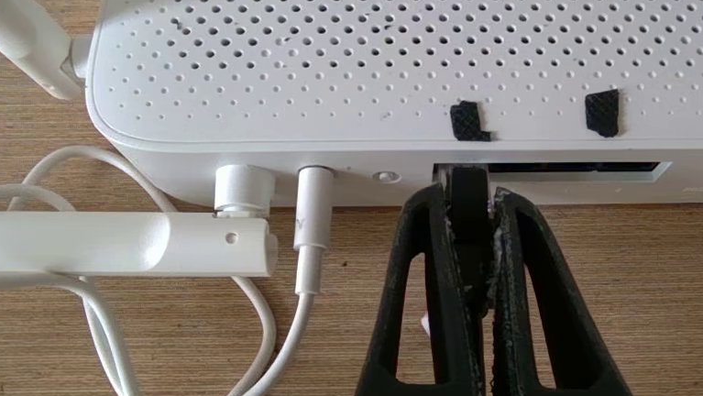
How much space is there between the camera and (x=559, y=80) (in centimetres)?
13.2

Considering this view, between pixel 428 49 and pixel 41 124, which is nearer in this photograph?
pixel 428 49

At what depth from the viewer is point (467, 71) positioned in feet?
0.445

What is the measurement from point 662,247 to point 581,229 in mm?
22

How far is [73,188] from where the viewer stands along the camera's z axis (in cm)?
17.5

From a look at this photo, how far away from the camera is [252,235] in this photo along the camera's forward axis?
0.440 ft

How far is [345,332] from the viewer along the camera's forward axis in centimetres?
15.1

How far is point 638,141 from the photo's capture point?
126mm

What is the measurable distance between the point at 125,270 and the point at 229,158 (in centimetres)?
3.4

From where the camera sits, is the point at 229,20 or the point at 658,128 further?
the point at 229,20

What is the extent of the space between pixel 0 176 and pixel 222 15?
0.272 feet

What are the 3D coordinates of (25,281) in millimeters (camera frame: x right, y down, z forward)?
(-71, 19, 137)

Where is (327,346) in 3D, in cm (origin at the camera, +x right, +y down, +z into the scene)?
(-0.6, 3.7, 15.0)

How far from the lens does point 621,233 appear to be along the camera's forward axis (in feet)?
0.505

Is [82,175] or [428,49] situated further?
[82,175]

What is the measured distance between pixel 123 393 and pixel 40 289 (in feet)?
0.122

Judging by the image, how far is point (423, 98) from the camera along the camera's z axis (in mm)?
134

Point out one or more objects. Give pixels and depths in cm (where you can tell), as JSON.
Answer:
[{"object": "thin white cord", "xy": [314, 215]}, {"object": "router", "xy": [519, 31], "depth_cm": 13.8}, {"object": "ethernet cable", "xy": [469, 215]}]
